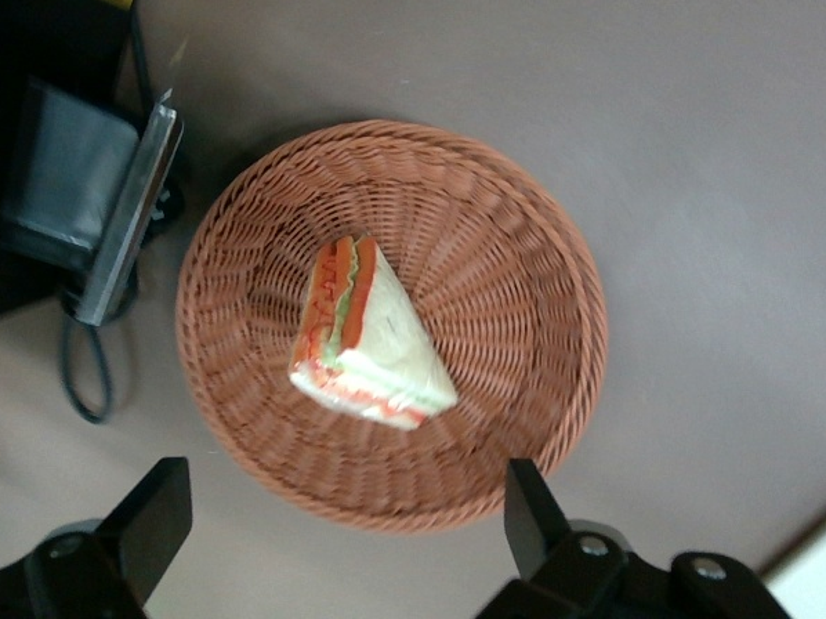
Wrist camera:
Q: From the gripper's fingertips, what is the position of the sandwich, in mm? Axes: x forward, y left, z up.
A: [124, 2, 17]
